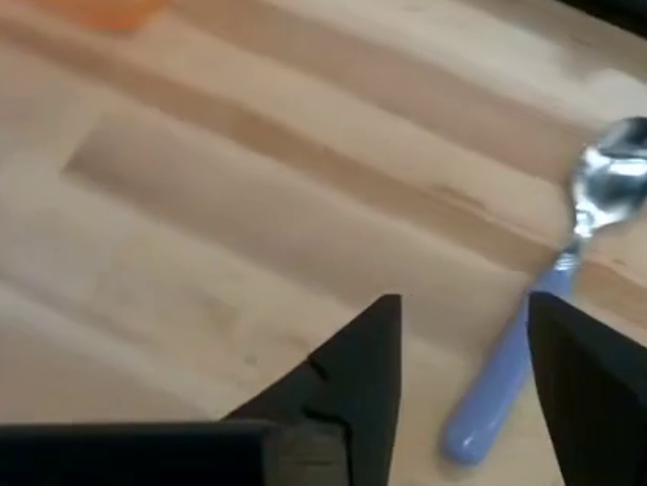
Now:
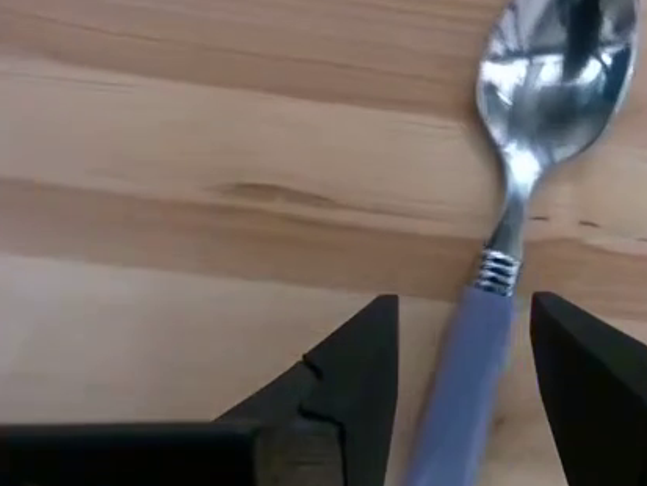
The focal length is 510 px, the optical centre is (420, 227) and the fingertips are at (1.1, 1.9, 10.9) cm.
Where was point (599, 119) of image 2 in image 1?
[638, 198]
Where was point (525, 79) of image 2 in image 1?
[601, 167]
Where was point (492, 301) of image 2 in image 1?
[561, 280]
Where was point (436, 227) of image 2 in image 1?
[535, 237]
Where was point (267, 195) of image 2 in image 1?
[453, 195]
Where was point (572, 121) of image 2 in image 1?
[623, 196]
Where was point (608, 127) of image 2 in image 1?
[643, 210]
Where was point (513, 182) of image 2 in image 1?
[581, 224]
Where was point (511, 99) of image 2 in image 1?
[591, 176]
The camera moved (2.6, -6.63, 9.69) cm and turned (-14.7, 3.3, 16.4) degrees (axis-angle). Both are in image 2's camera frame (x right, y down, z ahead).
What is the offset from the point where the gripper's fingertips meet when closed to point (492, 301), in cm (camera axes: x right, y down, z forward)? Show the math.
In image 1: (561, 280)
Lens distortion: small
With the camera's turn undone = (561, 280) rotated by (14.7, -3.3, -16.4) degrees = (523, 112)
Parallax in y = 112 − 301 = -189 px
Pixels from centre = 112 − 227 = -115 px
Depth = (focal length × move down − pixels from centre × move ahead) / parallax = (510 × (-6.63) − (-115) × 9.69) / (-189) = (-3381.3 − (-1114.35)) / (-189) = -2266.95 / (-189) = 12.0 cm
Right of the camera = (x − centre x) × depth / focal length = (492 − 420) × 12.0 / 510 = 1.7 cm
Down from the camera = (y − centre y) × depth / focal length = (301 − 227) × 12.0 / 510 = 1.7 cm
Offset = (right, down, depth) − fingertips = (1.7, 1.7, 12.0) − (1.1, 1.9, 10.9) = (0.6, -0.2, 1.1) cm
Between the fingers? maybe
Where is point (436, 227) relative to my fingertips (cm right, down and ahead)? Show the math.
In image 1: (535, 237)
Lens distortion: small
With the camera's turn undone = (535, 237) rotated by (14.7, -3.3, -16.4) degrees = (487, 76)
Parallax in y = 76 − 227 = -151 px
Pixels from centre = 76 − 227 = -151 px
Depth = (focal length × move down − pixels from centre × move ahead) / parallax = (510 × (-6.63) − (-151) × 9.69) / (-151) = (-3381.3 − (-1463.19)) / (-151) = -1918.11 / (-151) = 12.7 cm
Right of the camera = (x − centre x) × depth / focal length = (436 − 420) × 12.7 / 510 = 0.4 cm
Down from the camera = (y − centre y) × depth / focal length = (227 − 227) × 12.7 / 510 = 0.0 cm
Offset = (right, down, depth) − fingertips = (0.4, 0.0, 12.7) − (1.1, 1.9, 10.9) = (-0.7, -1.9, 1.8) cm
Between the fingers? no
